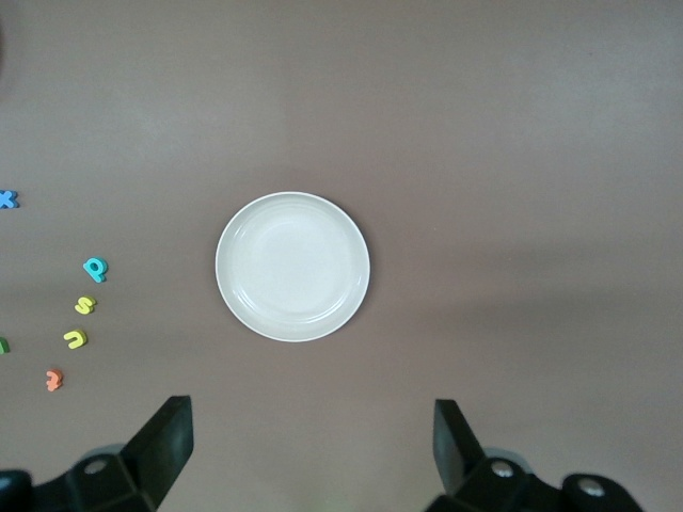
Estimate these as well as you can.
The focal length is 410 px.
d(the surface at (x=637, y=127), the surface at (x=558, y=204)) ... 13.0 centimetres
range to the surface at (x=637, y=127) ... 51.0 centimetres
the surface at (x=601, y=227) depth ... 53.7 centimetres
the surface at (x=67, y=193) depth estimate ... 54.2 centimetres
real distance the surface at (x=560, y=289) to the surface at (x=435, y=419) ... 48.7 centimetres
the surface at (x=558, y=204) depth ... 53.2 centimetres
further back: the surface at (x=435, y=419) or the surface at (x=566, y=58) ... The surface at (x=566, y=58)
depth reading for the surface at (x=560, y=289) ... 55.6 centimetres
